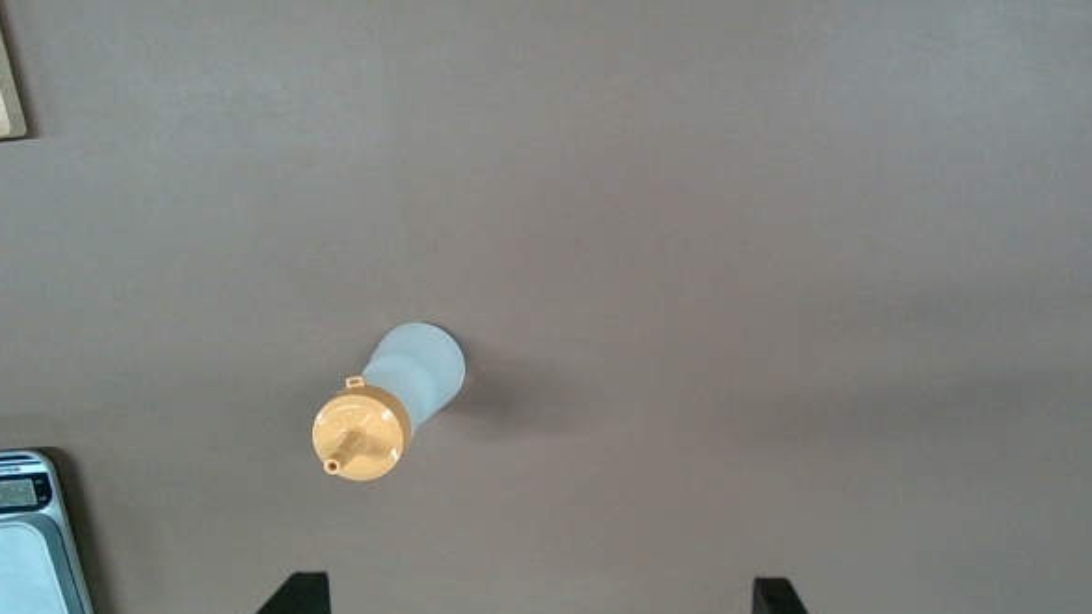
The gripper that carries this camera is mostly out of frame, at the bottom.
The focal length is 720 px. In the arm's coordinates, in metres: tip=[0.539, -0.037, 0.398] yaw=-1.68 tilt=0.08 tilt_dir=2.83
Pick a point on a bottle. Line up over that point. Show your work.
Bottle: at (389, 402)
Where the gripper would land: (583, 307)
Gap right in the picture ≈ -0.108 m
Gap up in the picture ≈ -0.031 m
Picture right, in the arm's axes = (cos(yaw), sin(yaw)) = (cos(-1.68), sin(-1.68)) = (-0.109, -0.994)
Picture up, in the arm's axes = (-sin(yaw), cos(yaw)) = (0.994, -0.109)
Move = gap right · picture right + gap up · picture up = -0.108 · (-0.109, -0.994) + (-0.031) · (0.994, -0.109) = (-0.019, 0.111) m
Goal = tip + move = (0.539, -0.037) + (-0.019, 0.111) = (0.520, 0.074) m
Length of the move = √((-0.019)² + 0.111²) = 0.113 m
Lined up before moving (within 0.02 m)? 0.113 ≥ 0.02, so no
